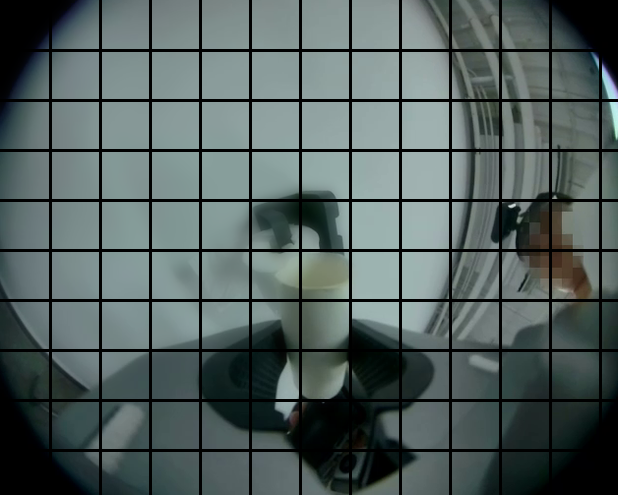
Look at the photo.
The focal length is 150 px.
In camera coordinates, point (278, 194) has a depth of 23.5 cm.
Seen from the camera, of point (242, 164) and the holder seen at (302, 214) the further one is the holder seen at (302, 214).
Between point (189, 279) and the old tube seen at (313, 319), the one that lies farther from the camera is point (189, 279).
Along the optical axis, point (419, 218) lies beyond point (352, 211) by 14.3 cm.
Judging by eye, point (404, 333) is 6.0 cm from the camera.
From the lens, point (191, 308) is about 22.3 cm away.
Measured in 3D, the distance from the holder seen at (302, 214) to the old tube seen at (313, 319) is 21.6 cm.
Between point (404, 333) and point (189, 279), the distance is 29.1 cm.
